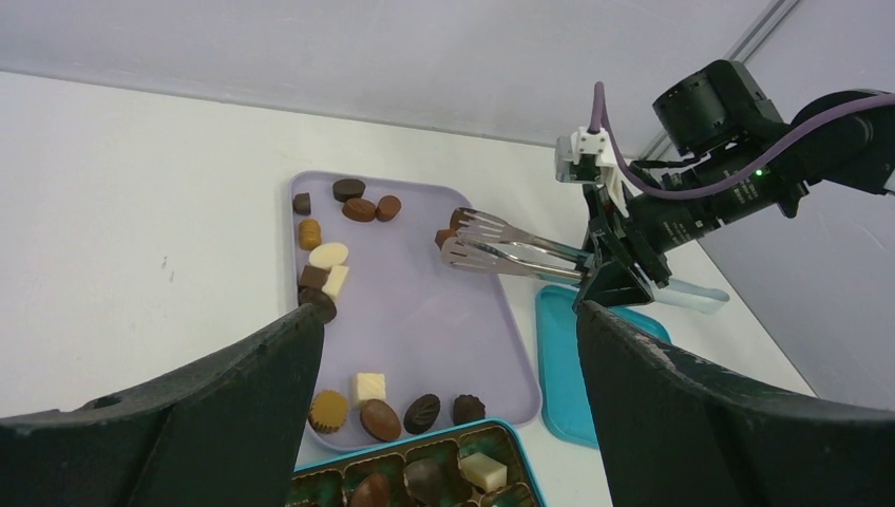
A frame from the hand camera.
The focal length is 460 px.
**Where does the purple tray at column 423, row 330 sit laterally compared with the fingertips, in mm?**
left by 27 mm

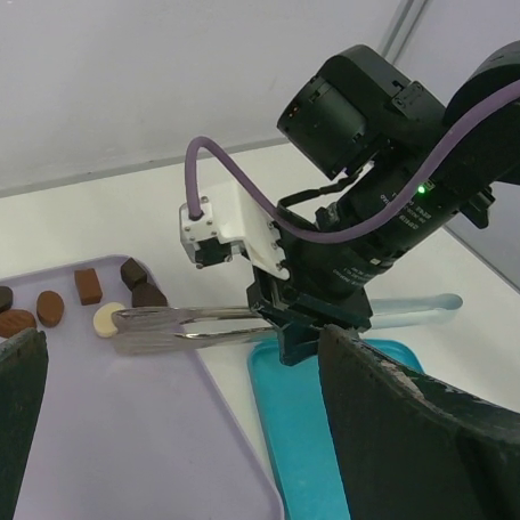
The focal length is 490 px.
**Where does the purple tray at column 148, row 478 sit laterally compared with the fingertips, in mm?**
left by 28 mm

